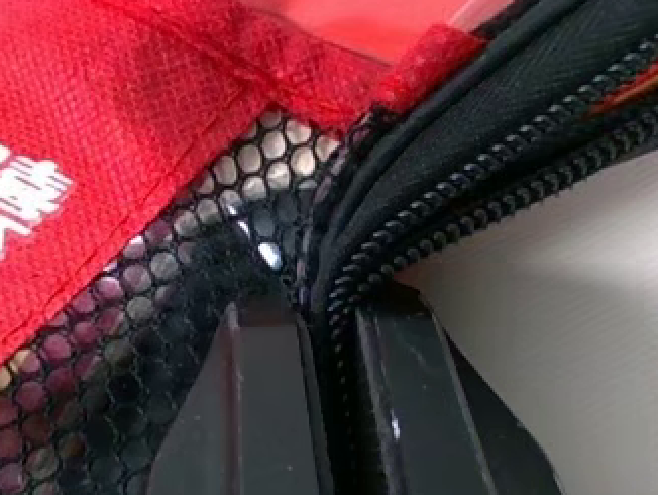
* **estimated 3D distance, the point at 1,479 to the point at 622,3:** 88mm.
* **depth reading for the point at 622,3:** 72mm.
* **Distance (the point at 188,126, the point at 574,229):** 49mm.
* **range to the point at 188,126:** 99mm.
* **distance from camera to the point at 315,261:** 86mm.
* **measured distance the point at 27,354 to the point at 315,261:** 40mm.
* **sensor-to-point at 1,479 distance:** 97mm.
